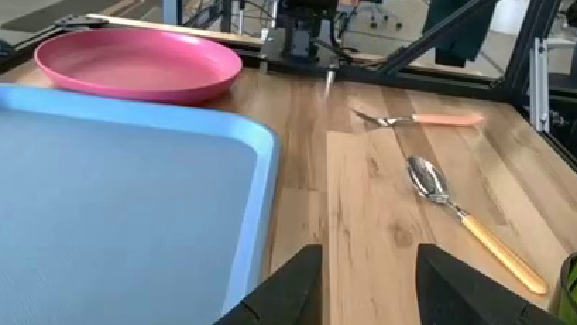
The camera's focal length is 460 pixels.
- The spot at pixel (x=380, y=95) is how far from the camera?
A: 71.2cm
B: 37.1cm
- A: 71.2cm
- At what distance from the camera does the spot at pixel (x=83, y=324) appear?
A: 54.0cm
B: 103.2cm
C: 197.4cm
D: 28.2cm
- D: 28.2cm
- What's the camera's distance to the spot at pixel (x=41, y=136)?
A: 27.5cm
B: 143.4cm
C: 82.6cm
D: 47.6cm
- D: 47.6cm
- Which of these two is further from the camera: the spot at pixel (x=160, y=130), the spot at pixel (x=248, y=95)?
A: the spot at pixel (x=160, y=130)
B: the spot at pixel (x=248, y=95)
- B: the spot at pixel (x=248, y=95)
- Give me the range from the camera to the spot at pixel (x=81, y=149).
A: 46.3cm
B: 23.3cm
- A: 46.3cm
